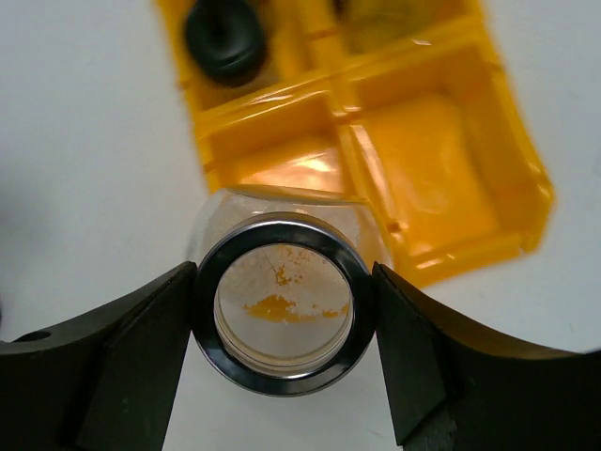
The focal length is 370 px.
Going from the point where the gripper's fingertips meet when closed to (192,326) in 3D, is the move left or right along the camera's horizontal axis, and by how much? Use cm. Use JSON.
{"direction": "left", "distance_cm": 3.3}

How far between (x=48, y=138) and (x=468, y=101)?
41.1cm

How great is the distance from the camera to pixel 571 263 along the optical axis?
1.078 feet

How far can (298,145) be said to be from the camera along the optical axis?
0.352m

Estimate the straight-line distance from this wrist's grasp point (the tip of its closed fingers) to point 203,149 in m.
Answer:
0.181

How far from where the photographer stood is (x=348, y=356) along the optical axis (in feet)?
0.435

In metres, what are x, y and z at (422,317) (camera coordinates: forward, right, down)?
(0.090, 0.030, 0.021)

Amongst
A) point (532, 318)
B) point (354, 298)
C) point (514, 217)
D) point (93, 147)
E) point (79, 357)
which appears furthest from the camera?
point (93, 147)

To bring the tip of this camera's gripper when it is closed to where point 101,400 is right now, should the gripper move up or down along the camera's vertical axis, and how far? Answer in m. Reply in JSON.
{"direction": "down", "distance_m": 0.019}

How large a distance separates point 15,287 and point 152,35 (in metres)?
0.298

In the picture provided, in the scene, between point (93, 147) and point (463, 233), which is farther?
point (93, 147)

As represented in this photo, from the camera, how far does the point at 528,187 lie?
0.873ft

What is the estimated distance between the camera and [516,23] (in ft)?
1.136

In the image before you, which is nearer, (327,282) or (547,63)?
(327,282)

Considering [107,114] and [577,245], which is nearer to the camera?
[577,245]

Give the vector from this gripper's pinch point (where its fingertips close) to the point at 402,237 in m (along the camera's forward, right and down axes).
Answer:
(0.130, 0.083, -0.012)

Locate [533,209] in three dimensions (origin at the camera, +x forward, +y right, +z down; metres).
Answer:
(0.273, 0.175, -0.017)

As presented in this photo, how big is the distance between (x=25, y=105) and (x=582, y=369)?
49.8cm

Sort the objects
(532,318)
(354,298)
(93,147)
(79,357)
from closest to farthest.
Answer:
(79,357), (354,298), (532,318), (93,147)

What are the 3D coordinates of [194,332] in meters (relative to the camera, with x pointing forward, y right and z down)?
(0.132, -0.038, 0.036)

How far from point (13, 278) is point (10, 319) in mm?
42

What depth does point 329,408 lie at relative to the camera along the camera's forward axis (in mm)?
340

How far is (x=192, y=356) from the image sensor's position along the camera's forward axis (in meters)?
0.354

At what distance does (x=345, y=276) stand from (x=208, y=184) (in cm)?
20.0

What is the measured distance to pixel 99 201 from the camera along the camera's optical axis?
0.373 m

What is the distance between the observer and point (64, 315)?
0.368 m

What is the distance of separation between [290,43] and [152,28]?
18.0 cm
